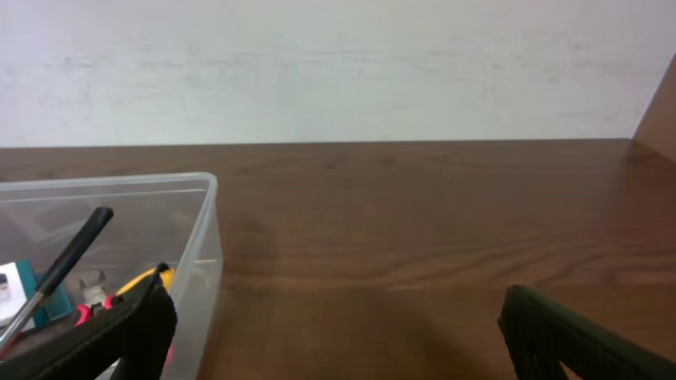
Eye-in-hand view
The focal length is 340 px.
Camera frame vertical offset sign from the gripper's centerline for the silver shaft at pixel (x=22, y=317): down
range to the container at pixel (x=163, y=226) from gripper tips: 0.291 m
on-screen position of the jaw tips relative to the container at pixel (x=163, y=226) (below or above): below
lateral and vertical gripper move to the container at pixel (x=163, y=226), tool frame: left by 0.169 m, then down by 0.101 m
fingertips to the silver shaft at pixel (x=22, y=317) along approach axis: 0.124 m
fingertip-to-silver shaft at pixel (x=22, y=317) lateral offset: left by 0.241 m
